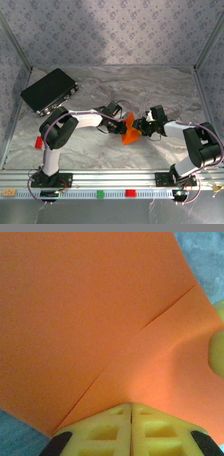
Input: how do i move the hand so it points straight at the paper at <93, 316>, left/right and up/down
In millimeters, please.
Output: 15 millimetres to the left, then 51 millimetres up
Input: Tell me the distance from the viewpoint to the paper at <93, 316>. In millimeters, please.
Output: ~72 millimetres
